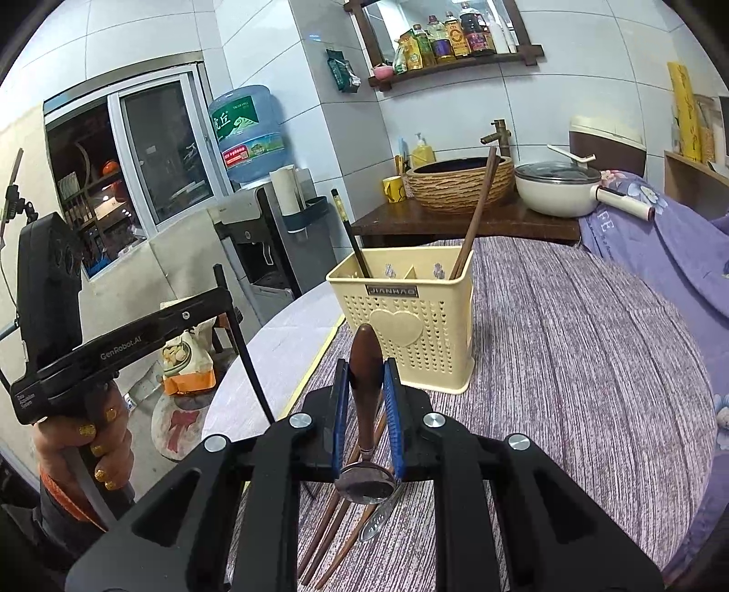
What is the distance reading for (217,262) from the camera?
3.653ft

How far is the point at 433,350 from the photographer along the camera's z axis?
0.28m

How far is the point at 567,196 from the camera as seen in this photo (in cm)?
55.3

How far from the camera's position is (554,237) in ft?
2.03

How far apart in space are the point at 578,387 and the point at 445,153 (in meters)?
1.12

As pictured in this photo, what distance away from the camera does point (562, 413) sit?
0.22 metres

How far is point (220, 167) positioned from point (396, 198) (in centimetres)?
82.3

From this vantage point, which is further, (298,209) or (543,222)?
(298,209)

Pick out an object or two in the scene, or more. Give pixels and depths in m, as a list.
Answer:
- wooden-handled spoon (365, 400): 0.114 m
- bench (570, 342): 0.297 m

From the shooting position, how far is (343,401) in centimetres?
9.1

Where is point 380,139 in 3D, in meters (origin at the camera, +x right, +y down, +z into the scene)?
(0.072, -0.701, 1.137)

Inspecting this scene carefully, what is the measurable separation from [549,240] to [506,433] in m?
0.63

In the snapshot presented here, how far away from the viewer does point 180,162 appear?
95.0 cm

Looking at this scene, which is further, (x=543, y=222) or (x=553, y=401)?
(x=543, y=222)

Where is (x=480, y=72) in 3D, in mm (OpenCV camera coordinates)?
(463, -885, 788)

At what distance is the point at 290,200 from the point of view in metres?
0.91

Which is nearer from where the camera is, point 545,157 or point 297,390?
point 297,390

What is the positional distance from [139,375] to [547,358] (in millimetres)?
1293
